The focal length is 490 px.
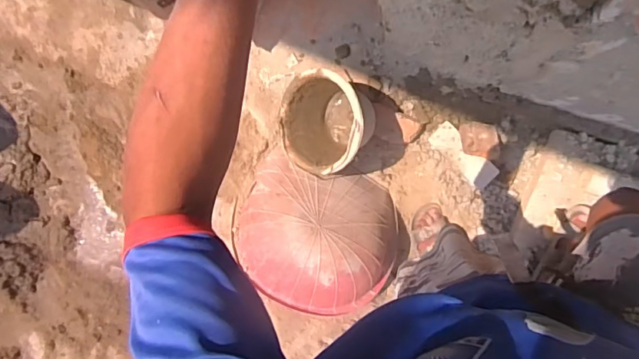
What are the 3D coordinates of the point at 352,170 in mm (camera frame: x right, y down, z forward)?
(88, -24, 1318)

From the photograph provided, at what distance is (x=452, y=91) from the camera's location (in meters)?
1.306

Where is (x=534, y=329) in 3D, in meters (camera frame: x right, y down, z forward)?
(0.166, 0.115, 0.374)

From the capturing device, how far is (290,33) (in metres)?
1.388

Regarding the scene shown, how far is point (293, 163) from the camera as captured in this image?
123.9 cm

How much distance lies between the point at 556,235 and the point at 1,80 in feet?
5.854

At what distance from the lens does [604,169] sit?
1143 mm

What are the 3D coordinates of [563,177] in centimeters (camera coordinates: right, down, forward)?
(60.7, -0.5, 121.3)

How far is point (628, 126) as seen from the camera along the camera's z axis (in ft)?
3.531

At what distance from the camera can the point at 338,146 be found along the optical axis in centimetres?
129.8

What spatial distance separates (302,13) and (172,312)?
4.023 ft

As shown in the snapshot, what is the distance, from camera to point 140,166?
0.343m

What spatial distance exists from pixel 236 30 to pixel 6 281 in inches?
68.65

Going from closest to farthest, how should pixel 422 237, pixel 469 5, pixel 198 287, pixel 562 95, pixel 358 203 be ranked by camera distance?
pixel 198 287 → pixel 469 5 → pixel 562 95 → pixel 358 203 → pixel 422 237

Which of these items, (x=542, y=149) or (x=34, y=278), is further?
(x=34, y=278)

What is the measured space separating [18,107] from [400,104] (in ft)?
4.163

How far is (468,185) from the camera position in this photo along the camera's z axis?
1.343 metres

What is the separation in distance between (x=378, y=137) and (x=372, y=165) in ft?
0.263

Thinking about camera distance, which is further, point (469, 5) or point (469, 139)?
point (469, 139)

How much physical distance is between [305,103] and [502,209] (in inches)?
24.24

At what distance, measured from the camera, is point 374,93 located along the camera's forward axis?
133.6cm

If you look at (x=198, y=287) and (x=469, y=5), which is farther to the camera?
(x=469, y=5)

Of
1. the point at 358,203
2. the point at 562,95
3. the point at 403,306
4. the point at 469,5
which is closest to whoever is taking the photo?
the point at 403,306
